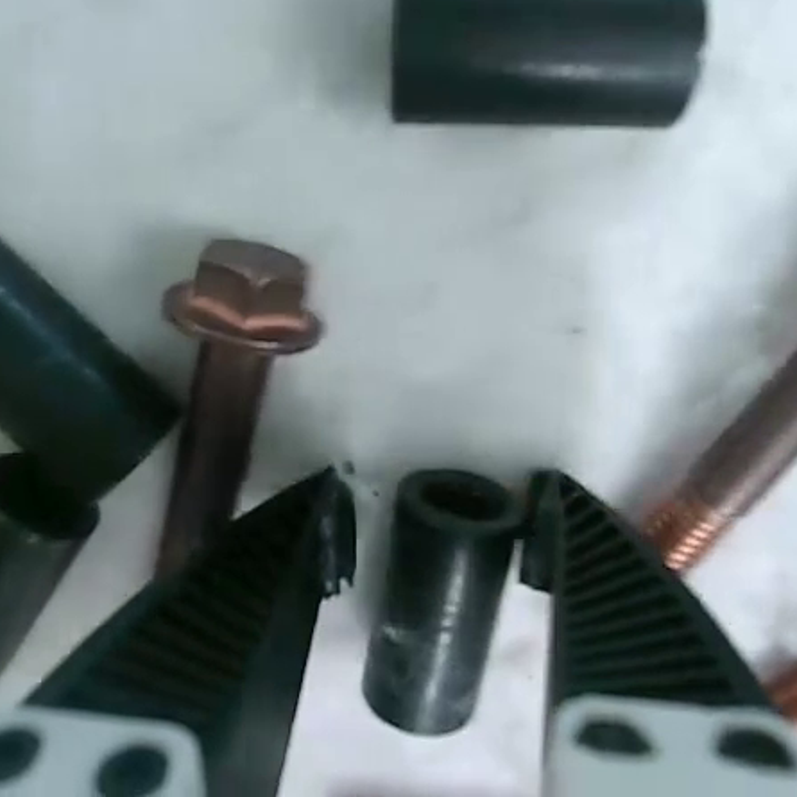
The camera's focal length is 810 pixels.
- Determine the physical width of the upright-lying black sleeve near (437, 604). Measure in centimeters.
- 1.8 centimeters
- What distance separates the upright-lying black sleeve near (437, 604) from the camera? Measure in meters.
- 0.119 meters
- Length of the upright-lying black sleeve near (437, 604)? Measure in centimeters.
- 4.2 centimeters
